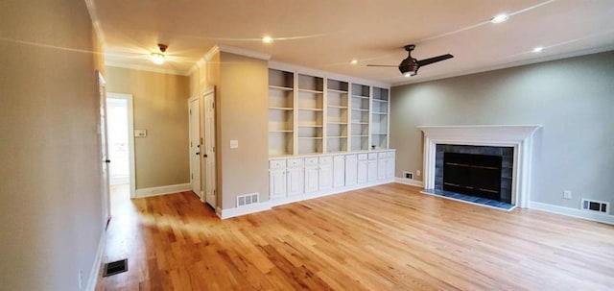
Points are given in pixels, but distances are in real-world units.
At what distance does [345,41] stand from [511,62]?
11.0 feet

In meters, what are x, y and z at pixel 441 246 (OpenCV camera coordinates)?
(1.61, 1.20, 3.11)

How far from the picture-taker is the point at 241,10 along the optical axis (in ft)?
8.73

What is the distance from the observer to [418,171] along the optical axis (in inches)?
248

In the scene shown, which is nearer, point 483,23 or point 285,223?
point 483,23

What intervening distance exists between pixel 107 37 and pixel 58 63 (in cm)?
237

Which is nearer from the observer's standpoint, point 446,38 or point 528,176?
point 446,38

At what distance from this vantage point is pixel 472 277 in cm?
247

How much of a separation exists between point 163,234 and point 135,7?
2.69 metres

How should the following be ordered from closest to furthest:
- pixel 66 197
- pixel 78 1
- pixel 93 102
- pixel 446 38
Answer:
pixel 66 197, pixel 78 1, pixel 93 102, pixel 446 38

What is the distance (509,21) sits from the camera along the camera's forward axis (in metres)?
2.94

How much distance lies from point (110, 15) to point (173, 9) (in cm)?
77

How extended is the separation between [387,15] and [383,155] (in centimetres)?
423

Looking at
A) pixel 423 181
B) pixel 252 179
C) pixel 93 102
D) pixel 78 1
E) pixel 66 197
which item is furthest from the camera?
pixel 423 181

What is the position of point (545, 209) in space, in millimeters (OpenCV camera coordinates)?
(4104, 1107, 4480)

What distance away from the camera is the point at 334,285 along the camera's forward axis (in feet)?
7.66

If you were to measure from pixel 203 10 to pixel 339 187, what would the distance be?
13.8 feet

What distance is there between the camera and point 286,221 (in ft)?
13.0

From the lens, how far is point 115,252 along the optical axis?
9.74 ft

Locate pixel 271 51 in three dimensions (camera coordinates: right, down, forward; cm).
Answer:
(-55, -148, 409)

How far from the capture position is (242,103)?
4.14 m

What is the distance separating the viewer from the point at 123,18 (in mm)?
2875

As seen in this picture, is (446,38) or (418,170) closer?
(446,38)
